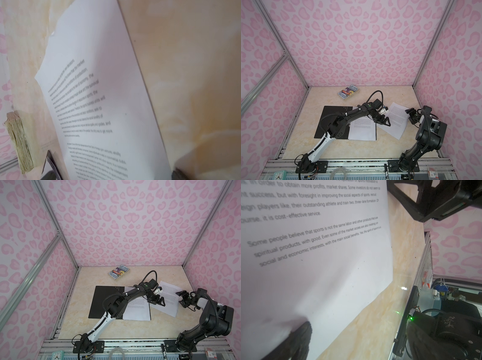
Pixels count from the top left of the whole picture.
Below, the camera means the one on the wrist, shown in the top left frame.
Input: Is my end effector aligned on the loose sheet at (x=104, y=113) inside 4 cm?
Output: Yes
